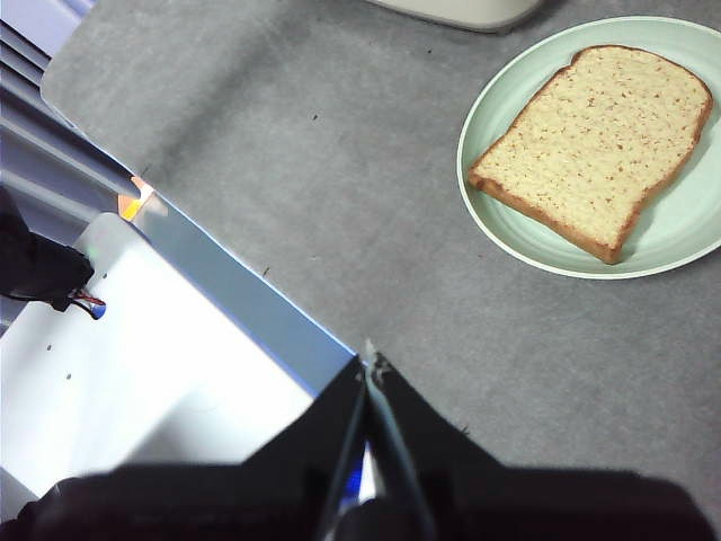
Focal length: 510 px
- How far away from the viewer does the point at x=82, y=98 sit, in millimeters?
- ~648 millimeters
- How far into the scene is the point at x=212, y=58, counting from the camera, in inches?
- ~22.6 inches
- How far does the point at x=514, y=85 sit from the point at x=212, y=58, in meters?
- ~0.356 meters
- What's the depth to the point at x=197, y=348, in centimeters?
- ~45.3 centimeters
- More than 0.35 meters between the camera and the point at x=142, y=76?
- yes
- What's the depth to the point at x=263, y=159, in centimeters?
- ~49.2 centimeters
